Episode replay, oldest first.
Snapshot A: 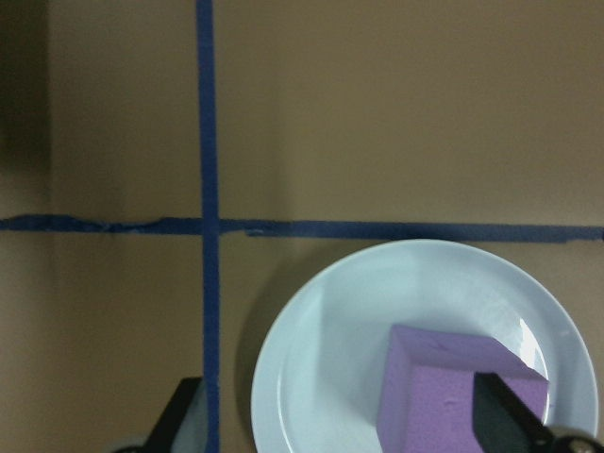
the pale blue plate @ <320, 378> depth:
253 mm
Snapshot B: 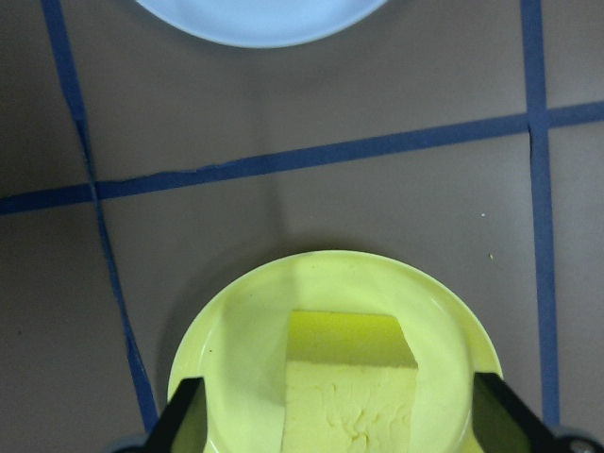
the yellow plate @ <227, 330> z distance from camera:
255 mm
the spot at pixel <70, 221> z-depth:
257 mm
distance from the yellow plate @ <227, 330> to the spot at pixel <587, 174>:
222 mm
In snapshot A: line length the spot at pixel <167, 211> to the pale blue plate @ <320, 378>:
133 mm
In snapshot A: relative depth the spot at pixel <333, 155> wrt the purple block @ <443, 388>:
52 mm
